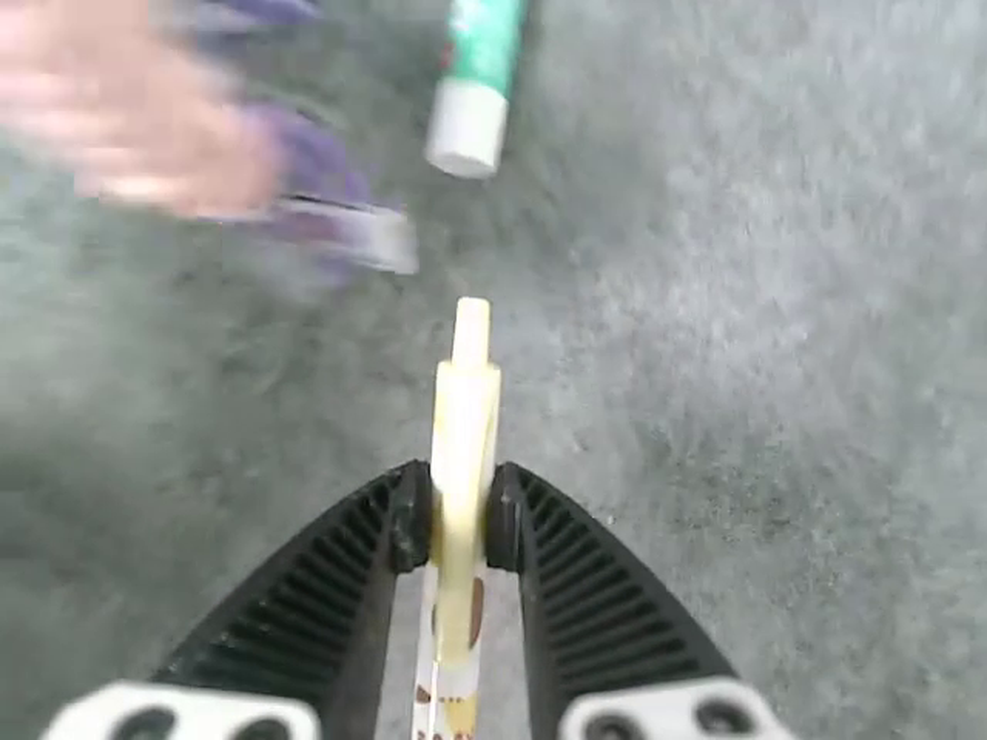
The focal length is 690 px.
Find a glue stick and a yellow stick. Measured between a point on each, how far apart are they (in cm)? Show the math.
Glue stick: at (480, 70), depth ≈ 19.8 cm
Yellow stick: at (464, 401), depth ≈ 12.1 cm
Offset across the image ≈ 9.1 cm
Depth offset = 19.8 - 12.1 = 7.7 cm
Total distance = √(offset across the image² + depth offset²) = √(9.1² + 7.7²) = 11.9 cm
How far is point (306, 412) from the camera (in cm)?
21.0
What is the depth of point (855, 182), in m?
0.221
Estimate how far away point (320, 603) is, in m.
0.093
